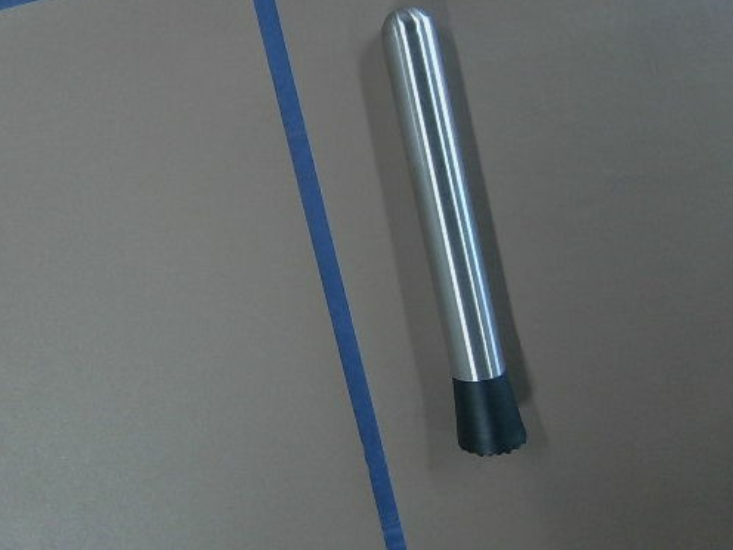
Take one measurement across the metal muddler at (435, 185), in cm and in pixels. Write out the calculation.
True span ≈ 20.7 cm
Edges: (397, 11), (495, 453)
Span in pixels = √((495 − 397)² + (453 − 11)²) = 453 px
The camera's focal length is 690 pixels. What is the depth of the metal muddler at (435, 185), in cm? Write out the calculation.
Depth = focal length × true span ÷ span in pixels = 690 × 20.7 ÷ 453 = 31.5 cm
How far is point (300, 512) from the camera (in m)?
0.35
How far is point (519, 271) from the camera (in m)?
0.34
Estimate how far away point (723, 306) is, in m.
0.34
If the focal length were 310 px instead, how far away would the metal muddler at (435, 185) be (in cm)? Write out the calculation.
Depth = focal length × true span ÷ span in pixels = 310 × 20.7 ÷ 453 = 14.2 cm
